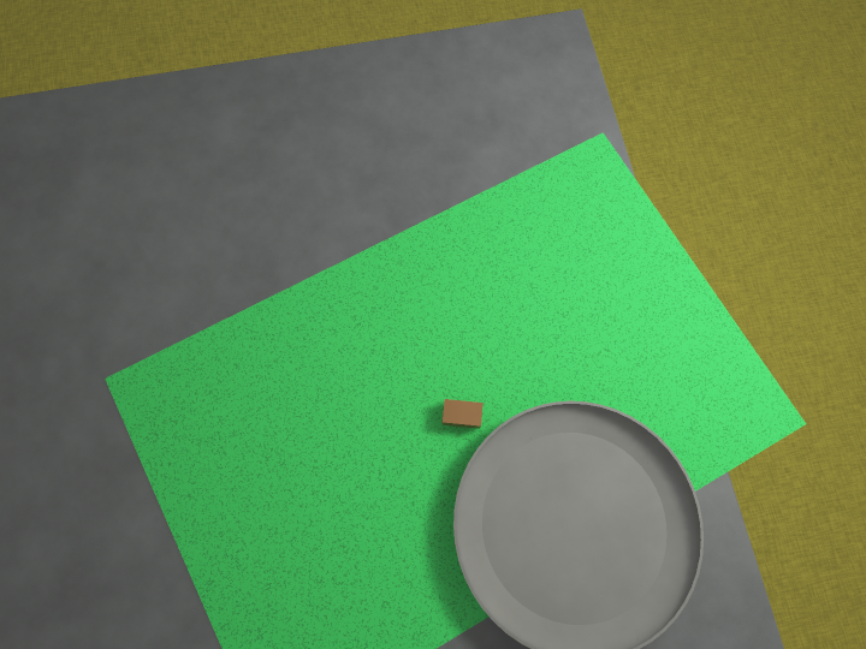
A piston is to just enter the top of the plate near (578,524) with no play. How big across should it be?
about 248 mm
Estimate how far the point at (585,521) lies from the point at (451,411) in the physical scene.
about 179 mm
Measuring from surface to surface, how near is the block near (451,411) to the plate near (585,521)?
about 13 mm
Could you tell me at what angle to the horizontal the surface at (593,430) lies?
about 16°
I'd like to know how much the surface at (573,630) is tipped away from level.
about 16°
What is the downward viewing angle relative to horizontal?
about 73°
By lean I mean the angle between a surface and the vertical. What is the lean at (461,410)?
about 90°
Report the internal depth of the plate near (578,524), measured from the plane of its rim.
about 20 mm
